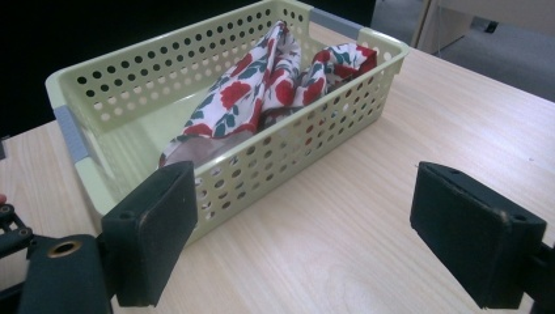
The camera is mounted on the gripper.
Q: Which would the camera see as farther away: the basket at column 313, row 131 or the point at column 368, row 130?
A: The point at column 368, row 130 is the more distant one.
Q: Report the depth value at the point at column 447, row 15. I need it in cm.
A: It's about 158.8 cm away.
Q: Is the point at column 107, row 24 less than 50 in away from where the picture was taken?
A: Yep.
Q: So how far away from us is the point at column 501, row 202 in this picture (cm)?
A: I'd estimate 6.9 cm.
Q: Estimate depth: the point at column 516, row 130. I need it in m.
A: It's roughly 0.306 m from the lens.
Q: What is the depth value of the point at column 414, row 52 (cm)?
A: 42.7 cm, roughly.
